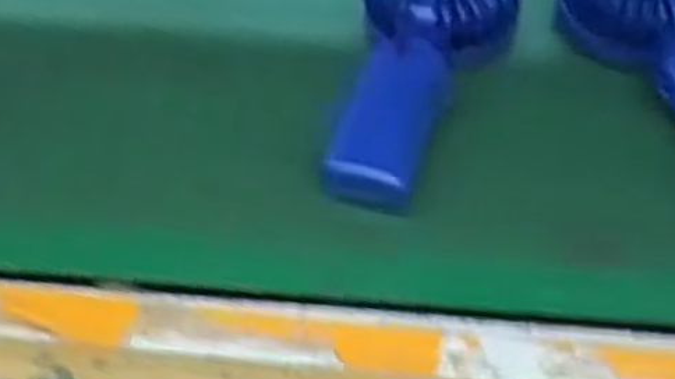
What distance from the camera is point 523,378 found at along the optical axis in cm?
39.7

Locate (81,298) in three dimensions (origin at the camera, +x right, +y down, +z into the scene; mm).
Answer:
(-112, 48, 427)

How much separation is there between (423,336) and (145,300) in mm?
122

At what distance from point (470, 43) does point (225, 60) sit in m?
0.209

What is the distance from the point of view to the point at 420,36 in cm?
48.9

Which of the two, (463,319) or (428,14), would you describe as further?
(428,14)

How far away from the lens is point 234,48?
0.651m

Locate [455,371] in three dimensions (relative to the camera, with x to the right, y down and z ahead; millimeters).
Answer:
(49, 76, 399)

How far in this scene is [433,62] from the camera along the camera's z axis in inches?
19.10

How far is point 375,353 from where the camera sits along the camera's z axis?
40.3 cm

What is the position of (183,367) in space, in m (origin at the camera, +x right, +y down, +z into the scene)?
(-0.065, 0.075, 0.409)

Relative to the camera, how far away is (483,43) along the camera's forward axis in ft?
1.662

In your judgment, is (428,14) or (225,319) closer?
(225,319)

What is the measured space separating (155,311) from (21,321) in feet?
0.194

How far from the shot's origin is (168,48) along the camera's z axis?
642mm

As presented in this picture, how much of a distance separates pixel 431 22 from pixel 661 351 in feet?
0.656

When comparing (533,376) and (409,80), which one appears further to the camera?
(409,80)

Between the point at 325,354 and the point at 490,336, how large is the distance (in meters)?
0.072

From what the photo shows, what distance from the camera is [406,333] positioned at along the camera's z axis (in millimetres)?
411

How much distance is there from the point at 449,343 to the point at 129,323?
13.9 cm

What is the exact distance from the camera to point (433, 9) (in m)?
0.494
